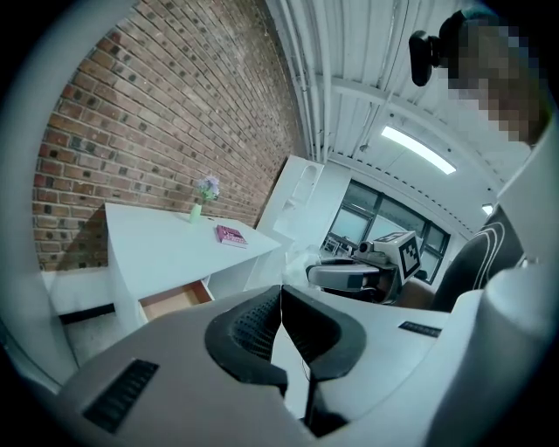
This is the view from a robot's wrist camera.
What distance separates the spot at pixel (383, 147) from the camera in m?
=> 2.04 metres
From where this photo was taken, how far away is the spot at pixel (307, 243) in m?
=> 3.16 metres
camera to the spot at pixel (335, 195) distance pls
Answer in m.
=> 3.09 metres
